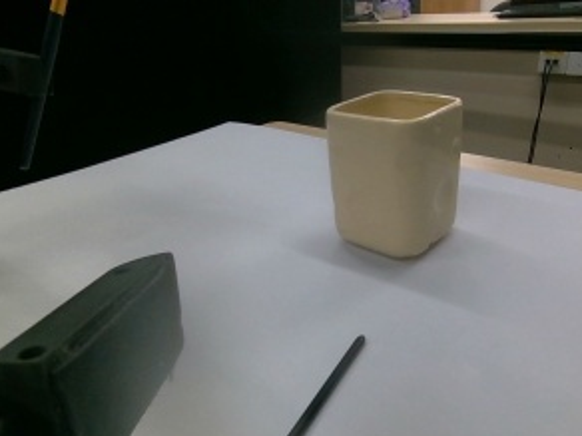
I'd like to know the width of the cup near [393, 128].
9.5 cm
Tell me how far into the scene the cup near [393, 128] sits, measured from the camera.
28.0 cm
